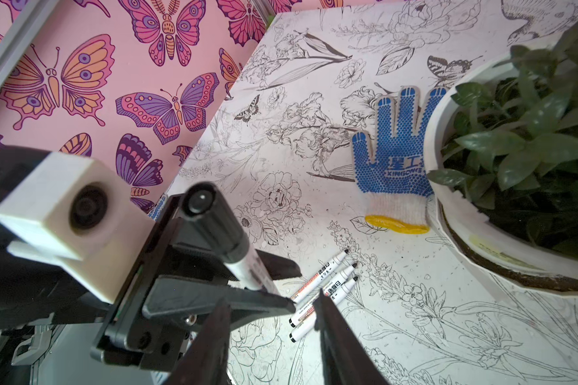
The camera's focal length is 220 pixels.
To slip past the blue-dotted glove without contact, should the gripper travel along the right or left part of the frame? Left.
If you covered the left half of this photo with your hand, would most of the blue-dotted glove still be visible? Yes.
